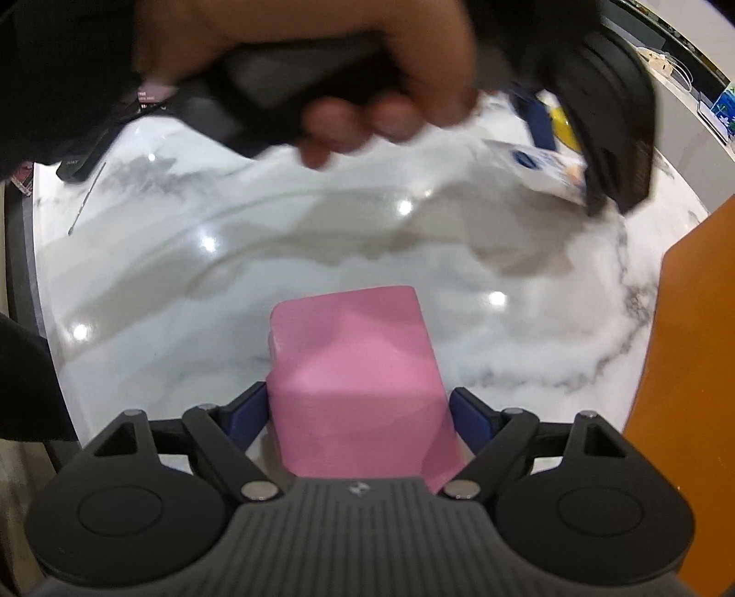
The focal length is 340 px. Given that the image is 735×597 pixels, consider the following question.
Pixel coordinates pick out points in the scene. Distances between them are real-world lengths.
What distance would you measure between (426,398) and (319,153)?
0.11m

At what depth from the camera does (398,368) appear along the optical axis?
0.13m

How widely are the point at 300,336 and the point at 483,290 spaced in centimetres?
11.3

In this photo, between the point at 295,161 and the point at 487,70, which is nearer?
the point at 487,70

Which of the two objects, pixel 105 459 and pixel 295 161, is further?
pixel 295 161

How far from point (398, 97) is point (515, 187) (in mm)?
151

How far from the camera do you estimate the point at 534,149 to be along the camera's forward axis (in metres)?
0.18

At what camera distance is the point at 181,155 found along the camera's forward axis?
9.09 inches

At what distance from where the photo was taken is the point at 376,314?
13.8 centimetres

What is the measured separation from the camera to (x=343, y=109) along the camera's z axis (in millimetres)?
109

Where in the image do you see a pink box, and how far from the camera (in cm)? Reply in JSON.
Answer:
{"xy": [353, 372], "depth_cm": 12.7}

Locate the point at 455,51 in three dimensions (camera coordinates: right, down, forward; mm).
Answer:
(28, -79, 80)

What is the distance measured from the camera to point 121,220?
0.685 feet

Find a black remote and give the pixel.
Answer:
[82, 161]

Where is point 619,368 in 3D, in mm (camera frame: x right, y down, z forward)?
(166, 38, 175)

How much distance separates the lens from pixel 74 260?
0.20 m

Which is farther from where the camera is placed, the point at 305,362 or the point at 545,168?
the point at 545,168

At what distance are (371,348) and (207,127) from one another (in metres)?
0.11

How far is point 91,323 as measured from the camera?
0.18m
